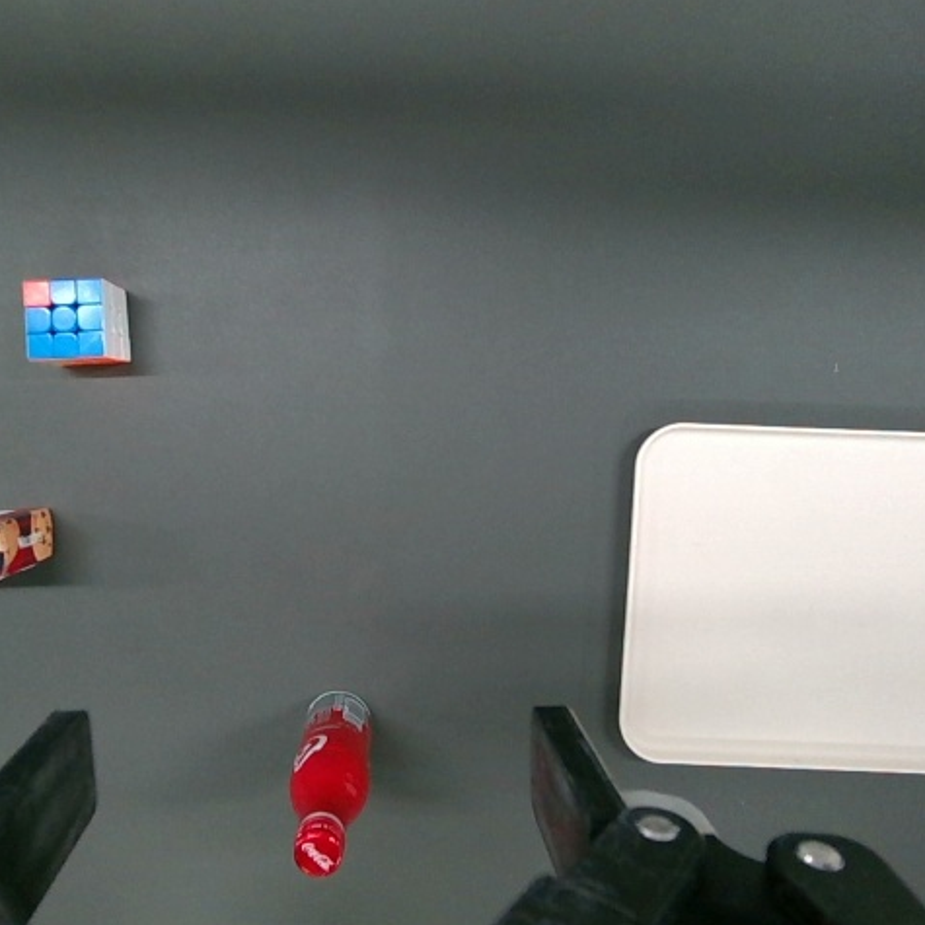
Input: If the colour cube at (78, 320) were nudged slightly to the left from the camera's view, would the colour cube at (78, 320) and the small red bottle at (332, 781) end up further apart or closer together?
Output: Further apart.
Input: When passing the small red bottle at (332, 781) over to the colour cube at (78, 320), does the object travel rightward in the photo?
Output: No.
